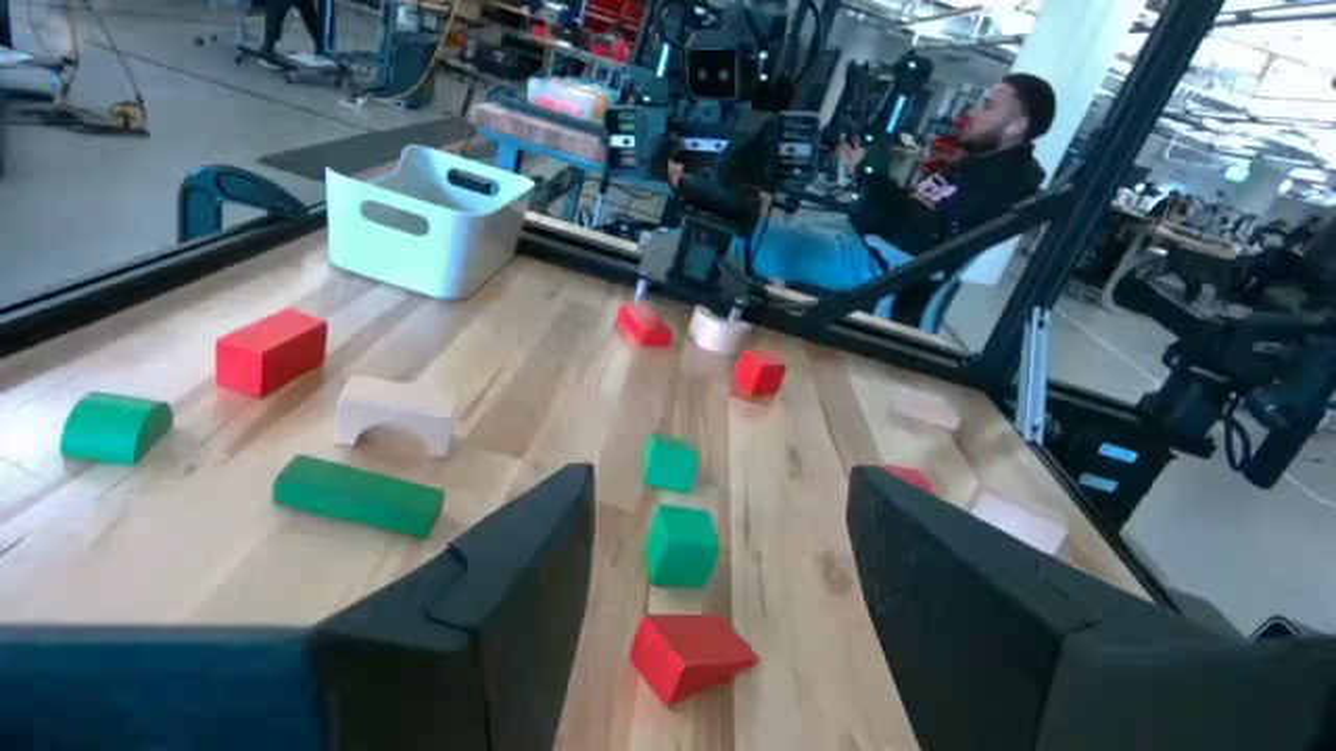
### If I push the white bin at (424, 222) from its right side, will it move toward the centre or away from the centre of the photo?
Away from the centre

### Would a person facing the camera need to reach to their left to get the white bin at (424, 222)?
No

### If you flipped this picture across its vertical axis, on which side of the green cube at (683, 539) would the green bar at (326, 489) be: left or right?
Right

### Excluding the object nearer the left edge of the view, which one remains, the green bar or the green cube at (683, 539)?
The green cube

